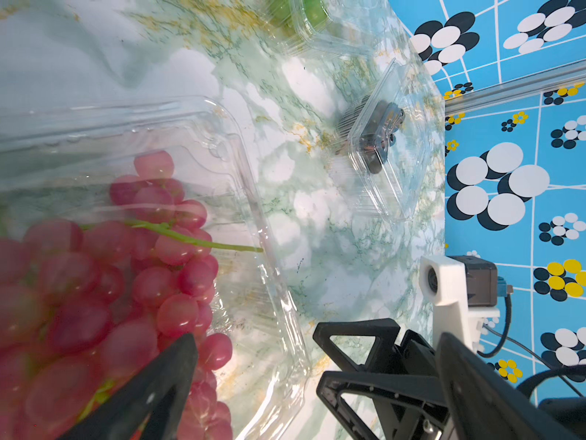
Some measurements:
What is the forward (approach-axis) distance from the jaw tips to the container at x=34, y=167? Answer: 2 in.
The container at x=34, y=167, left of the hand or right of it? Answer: Left.
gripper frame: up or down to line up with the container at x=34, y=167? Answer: Up.
